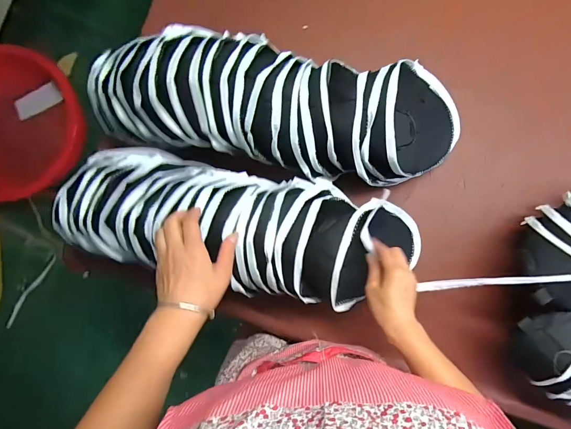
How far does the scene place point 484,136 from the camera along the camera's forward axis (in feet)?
1.984

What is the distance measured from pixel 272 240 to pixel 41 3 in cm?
154.4

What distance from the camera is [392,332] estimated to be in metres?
0.451

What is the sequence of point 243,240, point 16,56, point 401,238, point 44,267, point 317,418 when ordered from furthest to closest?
point 44,267, point 16,56, point 401,238, point 243,240, point 317,418

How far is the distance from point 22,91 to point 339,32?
1.238 meters

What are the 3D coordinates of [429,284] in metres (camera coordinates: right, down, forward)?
(0.233, 0.113, 0.506)

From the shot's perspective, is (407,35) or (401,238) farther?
(407,35)

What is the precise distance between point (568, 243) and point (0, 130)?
172.8 cm

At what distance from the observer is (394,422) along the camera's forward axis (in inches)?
9.43

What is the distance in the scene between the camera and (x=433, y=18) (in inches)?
24.76

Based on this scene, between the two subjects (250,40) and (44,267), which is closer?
(250,40)

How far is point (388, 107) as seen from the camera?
19.36 inches

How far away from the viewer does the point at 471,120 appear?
1.956 feet

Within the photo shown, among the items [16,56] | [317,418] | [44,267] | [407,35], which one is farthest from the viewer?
[44,267]

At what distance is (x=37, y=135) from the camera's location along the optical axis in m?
1.371

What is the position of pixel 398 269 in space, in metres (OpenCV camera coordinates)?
(0.174, 0.083, 0.485)

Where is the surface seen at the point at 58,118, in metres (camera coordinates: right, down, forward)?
(-0.901, -0.383, 1.389)

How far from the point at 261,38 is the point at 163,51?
157mm

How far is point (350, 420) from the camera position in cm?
23.9

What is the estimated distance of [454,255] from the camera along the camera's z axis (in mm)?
637

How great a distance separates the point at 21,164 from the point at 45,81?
0.340 metres

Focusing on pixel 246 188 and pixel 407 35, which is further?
pixel 407 35

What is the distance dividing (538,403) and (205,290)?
2.260ft
